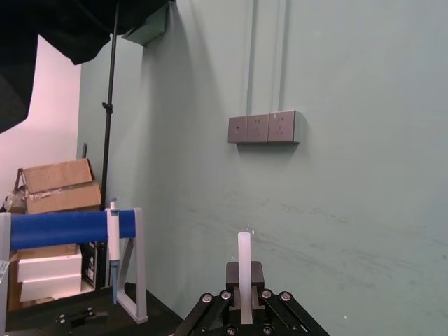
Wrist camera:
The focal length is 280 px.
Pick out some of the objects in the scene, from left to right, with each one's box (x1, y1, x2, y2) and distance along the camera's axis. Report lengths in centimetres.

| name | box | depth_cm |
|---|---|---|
| black cloth | [0, 0, 168, 133] | 108.7 |
| blue and white rack | [0, 208, 148, 336] | 53.9 |
| white box | [18, 246, 82, 282] | 152.3 |
| cardboard box | [18, 159, 101, 214] | 168.7 |
| white box | [20, 273, 81, 302] | 155.6 |
| wall power socket | [246, 114, 269, 143] | 84.1 |
| wall power socket | [268, 110, 303, 144] | 77.0 |

